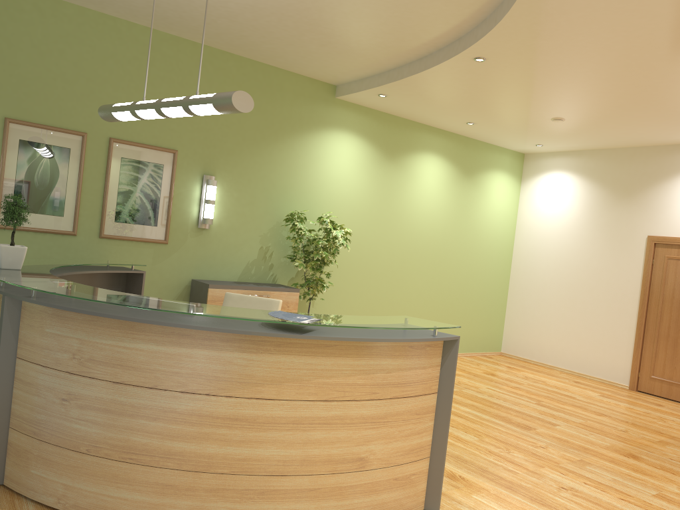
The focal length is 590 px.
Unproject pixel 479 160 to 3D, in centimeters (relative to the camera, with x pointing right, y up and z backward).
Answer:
(214, 146, -907)

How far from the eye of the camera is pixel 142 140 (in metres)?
6.01

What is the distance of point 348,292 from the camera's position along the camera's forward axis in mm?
7764

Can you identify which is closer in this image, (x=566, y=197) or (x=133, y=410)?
(x=133, y=410)

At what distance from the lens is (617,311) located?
8267mm

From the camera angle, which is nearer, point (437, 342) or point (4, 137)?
point (437, 342)

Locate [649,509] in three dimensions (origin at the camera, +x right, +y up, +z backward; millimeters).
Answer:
(2089, -1718, -3972)

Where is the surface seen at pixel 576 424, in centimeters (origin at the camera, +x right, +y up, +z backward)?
(238, -171, -593)

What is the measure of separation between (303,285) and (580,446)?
3403mm

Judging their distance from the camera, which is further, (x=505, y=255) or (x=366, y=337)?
(x=505, y=255)

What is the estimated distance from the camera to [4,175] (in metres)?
5.31

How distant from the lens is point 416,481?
11.3 feet

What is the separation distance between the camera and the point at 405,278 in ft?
27.4

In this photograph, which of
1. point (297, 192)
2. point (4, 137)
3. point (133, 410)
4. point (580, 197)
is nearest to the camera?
point (133, 410)

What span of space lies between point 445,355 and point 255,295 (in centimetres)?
326

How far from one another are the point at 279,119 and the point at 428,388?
14.4 feet

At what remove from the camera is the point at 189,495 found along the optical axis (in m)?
2.93

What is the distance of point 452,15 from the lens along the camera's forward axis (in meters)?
4.81

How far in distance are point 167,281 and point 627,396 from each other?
5900 millimetres

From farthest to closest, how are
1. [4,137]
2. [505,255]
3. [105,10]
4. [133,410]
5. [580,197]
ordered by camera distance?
[505,255] > [580,197] > [105,10] > [4,137] > [133,410]

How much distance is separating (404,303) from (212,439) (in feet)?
18.6

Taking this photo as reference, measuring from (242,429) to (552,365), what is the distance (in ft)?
23.5

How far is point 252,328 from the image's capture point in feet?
9.69
